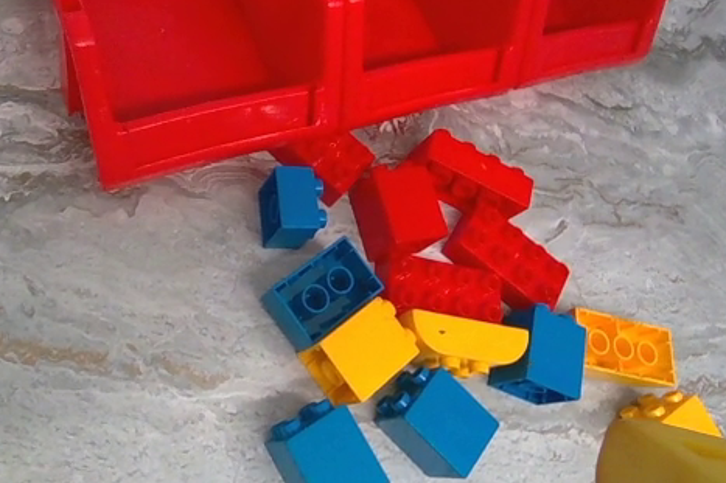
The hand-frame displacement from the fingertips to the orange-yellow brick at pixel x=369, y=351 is 36 millimeters right, 94 millimeters down and 152 millimeters forward.
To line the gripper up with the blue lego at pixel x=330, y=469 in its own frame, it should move 17 millimeters right and 124 millimeters down.
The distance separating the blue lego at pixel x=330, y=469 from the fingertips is 168 millimeters.
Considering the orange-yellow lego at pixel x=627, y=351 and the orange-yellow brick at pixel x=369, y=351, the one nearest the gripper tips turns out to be the orange-yellow brick.
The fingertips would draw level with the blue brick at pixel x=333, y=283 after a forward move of 187 millimeters.
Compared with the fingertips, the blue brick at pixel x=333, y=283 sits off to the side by 22 millimeters right.
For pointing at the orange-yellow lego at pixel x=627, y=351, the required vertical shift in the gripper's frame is down.
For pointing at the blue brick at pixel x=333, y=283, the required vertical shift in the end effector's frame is down.
